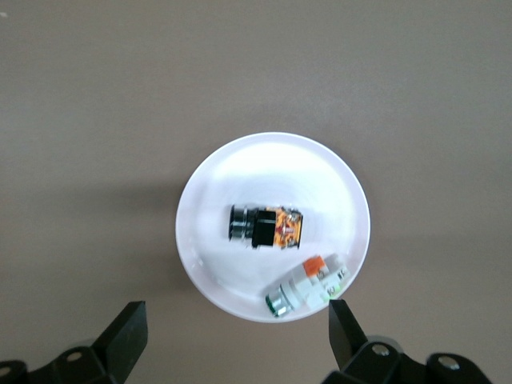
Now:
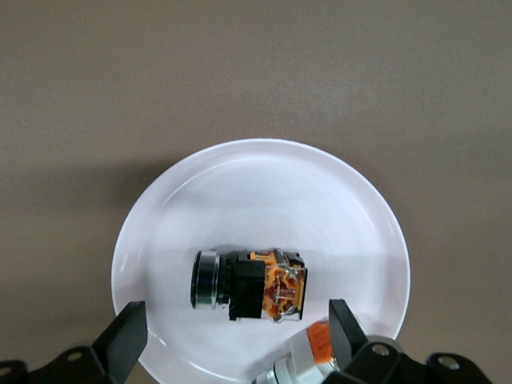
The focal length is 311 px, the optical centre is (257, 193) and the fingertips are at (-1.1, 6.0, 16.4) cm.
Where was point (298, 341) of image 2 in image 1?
[297, 269]
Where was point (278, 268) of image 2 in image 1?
[284, 214]
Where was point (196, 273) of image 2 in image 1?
[232, 218]
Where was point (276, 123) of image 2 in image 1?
[283, 123]
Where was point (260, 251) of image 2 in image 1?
[272, 206]
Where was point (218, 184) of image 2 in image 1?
[243, 163]
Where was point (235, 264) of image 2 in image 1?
[256, 213]
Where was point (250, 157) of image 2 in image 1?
[266, 144]
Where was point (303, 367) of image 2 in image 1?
[299, 279]
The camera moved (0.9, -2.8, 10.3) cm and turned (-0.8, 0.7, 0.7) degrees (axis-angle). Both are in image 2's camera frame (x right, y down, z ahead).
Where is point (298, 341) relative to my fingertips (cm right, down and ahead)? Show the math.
In image 1: (297, 269)
Lens distortion: small
Corrected for the turn = (297, 269) rotated by (0.8, -0.7, -0.7) degrees = (294, 264)
Disparity in y = 264 - 341 = -77 px
Pixels from centre = 264 - 193 = 71 px
Depth = (focal length × move down - pixels from centre × move ahead) / disparity = (311 × (-2.8) - 71 × 10.3) / (-77) = (-870.8 - 731.3) / (-77) = -1602.1 / (-77) = 20.8 cm
Right of the camera = (x - centre x) × depth / focal length = (298 - 257) × 20.8 / 311 = 2.7 cm
Down from the camera = (y - centre y) × depth / focal length = (341 - 193) × 20.8 / 311 = 9.9 cm
From the fingertips = (right, down, depth) - fingertips = (2.7, 9.9, 20.8) - (-1.1, 6.0, 16.4) = (3.8, 3.9, 4.4) cm
If I closed now, would that point be between the fingertips? no
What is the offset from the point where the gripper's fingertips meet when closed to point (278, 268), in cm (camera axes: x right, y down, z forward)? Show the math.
In image 1: (284, 214)
Lens distortion: small
Corrected for the turn = (284, 214) rotated by (0.8, -0.7, -0.7) degrees = (280, 209)
Disparity in y = 209 - 268 = -59 px
Pixels from centre = 209 - 193 = 16 px
Depth = (focal length × move down - pixels from centre × move ahead) / disparity = (311 × (-2.8) - 16 × 10.3) / (-59) = (-870.8 - 164.8) / (-59) = -1035.6 / (-59) = 17.6 cm
Right of the camera = (x - centre x) × depth / focal length = (278 - 257) × 17.6 / 311 = 1.2 cm
Down from the camera = (y - centre y) × depth / focal length = (268 - 193) × 17.6 / 311 = 4.2 cm
From the fingertips = (right, down, depth) - fingertips = (1.2, 4.2, 17.6) - (-1.1, 6.0, 16.4) = (2.3, -1.8, 1.2) cm
If I closed now, would that point be between the fingertips? maybe
